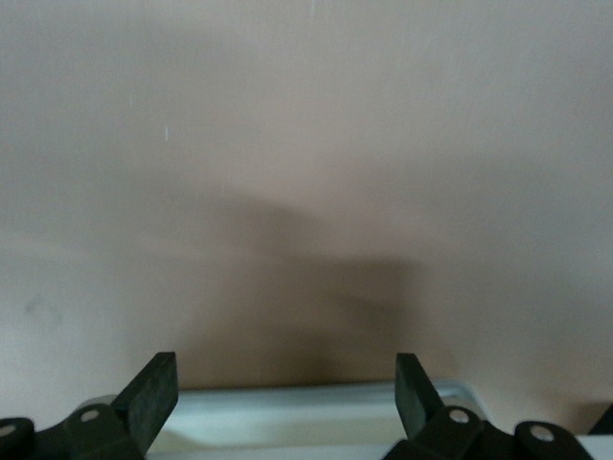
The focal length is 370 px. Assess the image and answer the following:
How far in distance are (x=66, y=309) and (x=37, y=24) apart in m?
0.187

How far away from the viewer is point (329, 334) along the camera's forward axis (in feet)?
0.950

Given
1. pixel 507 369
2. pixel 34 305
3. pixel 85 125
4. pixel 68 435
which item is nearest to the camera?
pixel 68 435

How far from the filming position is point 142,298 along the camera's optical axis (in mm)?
270

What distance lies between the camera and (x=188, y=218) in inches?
9.64

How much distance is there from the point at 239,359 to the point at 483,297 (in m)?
0.195

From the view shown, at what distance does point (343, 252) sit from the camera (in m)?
0.259

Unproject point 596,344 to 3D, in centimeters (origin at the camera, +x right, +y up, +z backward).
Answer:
(23.2, -8.9, -29.8)

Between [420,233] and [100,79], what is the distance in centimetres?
21.7

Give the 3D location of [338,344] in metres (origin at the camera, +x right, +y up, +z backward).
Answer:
(0.023, -0.087, -0.294)

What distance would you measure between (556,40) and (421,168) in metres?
0.098

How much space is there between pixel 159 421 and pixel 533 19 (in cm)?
26.4

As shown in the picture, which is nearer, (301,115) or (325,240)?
(301,115)

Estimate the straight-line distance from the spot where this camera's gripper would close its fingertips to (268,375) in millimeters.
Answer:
153

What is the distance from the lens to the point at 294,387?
0.312 m

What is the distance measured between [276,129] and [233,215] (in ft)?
0.206

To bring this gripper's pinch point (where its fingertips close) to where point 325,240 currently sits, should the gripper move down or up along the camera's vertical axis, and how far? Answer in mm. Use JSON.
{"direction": "up", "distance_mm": 58}

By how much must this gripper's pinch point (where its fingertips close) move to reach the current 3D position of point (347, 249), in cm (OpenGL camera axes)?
(3.6, 5.1, -9.4)

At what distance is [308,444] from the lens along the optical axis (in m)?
0.314

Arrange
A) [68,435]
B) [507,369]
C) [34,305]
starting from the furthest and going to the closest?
[507,369] > [34,305] > [68,435]

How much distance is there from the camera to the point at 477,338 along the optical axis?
294 mm

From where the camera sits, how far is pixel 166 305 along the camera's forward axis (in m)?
0.273

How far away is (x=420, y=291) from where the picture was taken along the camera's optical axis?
0.900 feet

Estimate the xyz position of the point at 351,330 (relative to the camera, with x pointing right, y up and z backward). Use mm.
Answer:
(33, -75, -288)

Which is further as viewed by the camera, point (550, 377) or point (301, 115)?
point (550, 377)

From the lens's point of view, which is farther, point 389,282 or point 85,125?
point 389,282

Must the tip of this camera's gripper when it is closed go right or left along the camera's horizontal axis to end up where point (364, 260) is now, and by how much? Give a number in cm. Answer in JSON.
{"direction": "right", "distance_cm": 4.9}
